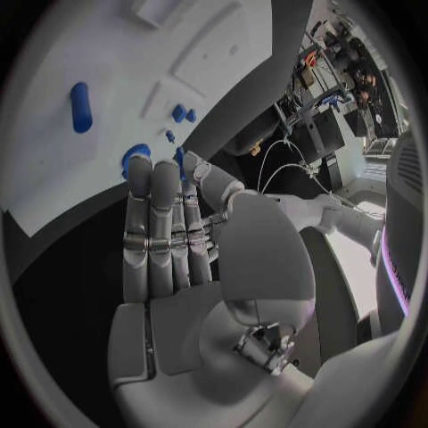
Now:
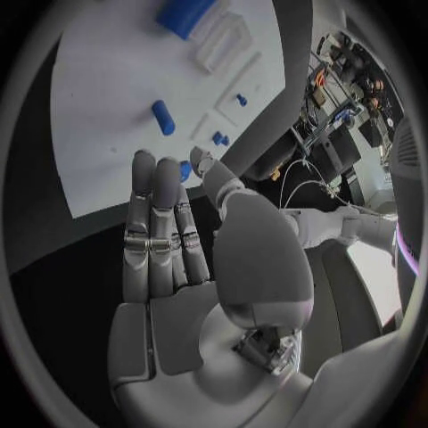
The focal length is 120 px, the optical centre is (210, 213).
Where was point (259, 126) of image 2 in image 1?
[236, 98]
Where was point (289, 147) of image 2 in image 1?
[271, 123]
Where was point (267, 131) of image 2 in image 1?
[246, 105]
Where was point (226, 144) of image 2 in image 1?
[193, 119]
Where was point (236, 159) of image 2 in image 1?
[209, 135]
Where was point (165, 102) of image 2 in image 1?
[87, 82]
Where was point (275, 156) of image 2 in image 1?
[255, 131]
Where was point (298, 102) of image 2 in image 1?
[285, 77]
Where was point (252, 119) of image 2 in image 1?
[228, 90]
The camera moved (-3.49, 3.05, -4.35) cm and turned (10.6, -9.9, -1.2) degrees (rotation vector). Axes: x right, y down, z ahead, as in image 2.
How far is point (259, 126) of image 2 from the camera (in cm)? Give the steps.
In image 1: (236, 98)
Lens distortion: too large to triangulate
Depth by eye ≈ 34.1 cm
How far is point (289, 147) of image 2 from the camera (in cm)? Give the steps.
In image 1: (271, 123)
Lens distortion: too large to triangulate
Depth by eye ≈ 112.0 cm
